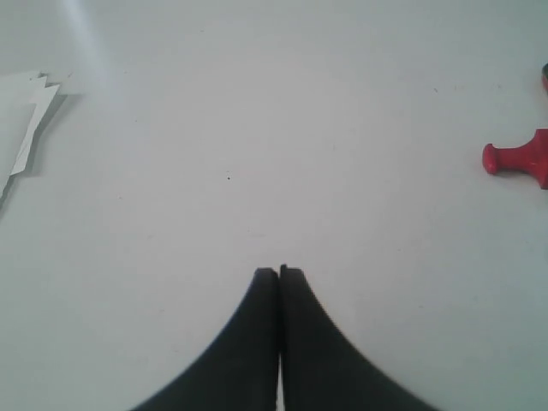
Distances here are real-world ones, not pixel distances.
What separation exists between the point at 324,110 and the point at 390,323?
203 millimetres

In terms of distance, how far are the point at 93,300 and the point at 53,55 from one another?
343 mm

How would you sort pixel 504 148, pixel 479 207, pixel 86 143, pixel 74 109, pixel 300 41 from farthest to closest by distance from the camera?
pixel 300 41, pixel 74 109, pixel 86 143, pixel 504 148, pixel 479 207

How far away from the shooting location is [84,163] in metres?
0.342

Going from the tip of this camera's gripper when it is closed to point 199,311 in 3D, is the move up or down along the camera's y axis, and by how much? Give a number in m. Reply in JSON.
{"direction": "down", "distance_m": 0.040}

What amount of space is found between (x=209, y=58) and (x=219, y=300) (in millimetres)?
295

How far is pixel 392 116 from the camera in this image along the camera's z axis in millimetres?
361

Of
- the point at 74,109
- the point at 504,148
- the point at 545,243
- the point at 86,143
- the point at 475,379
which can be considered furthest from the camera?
the point at 74,109

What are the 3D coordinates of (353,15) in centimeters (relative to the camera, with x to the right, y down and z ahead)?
(9.8, -20.7, 51.5)

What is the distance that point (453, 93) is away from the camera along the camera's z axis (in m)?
0.380

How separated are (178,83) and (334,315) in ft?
0.935

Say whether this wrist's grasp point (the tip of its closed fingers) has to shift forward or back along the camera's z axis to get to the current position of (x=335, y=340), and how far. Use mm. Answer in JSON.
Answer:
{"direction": "back", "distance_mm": 39}

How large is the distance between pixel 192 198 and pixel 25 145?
16.8 centimetres

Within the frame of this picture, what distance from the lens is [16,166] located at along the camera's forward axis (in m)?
0.344

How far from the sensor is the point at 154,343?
0.762 ft

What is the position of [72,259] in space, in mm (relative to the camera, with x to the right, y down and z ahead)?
(-130, 47, 276)

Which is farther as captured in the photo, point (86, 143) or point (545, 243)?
point (86, 143)

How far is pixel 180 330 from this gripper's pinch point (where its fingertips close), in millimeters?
137

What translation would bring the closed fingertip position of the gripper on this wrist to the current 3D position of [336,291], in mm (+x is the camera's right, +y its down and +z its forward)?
(36, 30, 127)

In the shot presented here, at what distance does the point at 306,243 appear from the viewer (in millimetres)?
272

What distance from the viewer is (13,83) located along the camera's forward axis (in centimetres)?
43.7

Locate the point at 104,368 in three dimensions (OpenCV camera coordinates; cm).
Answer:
(-8.9, 9.6, 22.6)

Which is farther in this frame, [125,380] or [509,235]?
[509,235]

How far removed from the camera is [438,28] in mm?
476

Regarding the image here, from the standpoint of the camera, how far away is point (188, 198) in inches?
12.08

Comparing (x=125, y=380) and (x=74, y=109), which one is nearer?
(x=125, y=380)

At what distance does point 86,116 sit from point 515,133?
366mm
